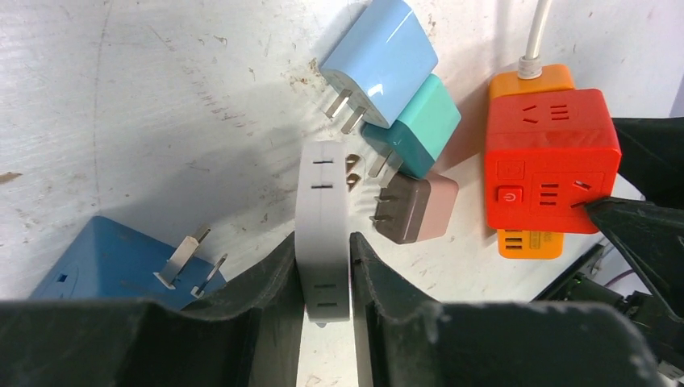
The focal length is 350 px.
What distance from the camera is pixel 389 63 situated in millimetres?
155

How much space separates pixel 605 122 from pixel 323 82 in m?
0.142

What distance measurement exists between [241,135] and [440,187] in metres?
0.120

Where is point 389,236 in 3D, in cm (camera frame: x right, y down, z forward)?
(3.0, 2.4, 21.4)

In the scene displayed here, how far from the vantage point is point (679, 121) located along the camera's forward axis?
19.8 cm

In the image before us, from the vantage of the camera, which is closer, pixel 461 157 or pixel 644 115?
pixel 461 157

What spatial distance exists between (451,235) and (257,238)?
0.170 metres

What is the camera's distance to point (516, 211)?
197 millimetres

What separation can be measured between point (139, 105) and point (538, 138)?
0.183m

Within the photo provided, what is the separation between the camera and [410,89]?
169 millimetres

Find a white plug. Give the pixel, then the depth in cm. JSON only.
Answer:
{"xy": [325, 218], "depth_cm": 10.8}

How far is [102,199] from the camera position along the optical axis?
0.134 m

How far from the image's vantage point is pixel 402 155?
0.182 m

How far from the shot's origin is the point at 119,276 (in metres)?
0.115

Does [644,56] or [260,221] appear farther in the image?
[644,56]

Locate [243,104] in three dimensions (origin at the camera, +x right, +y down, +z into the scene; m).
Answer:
(-0.042, -0.041, 0.152)

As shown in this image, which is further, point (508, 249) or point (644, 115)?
point (644, 115)

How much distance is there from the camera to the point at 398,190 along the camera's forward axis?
0.671 ft
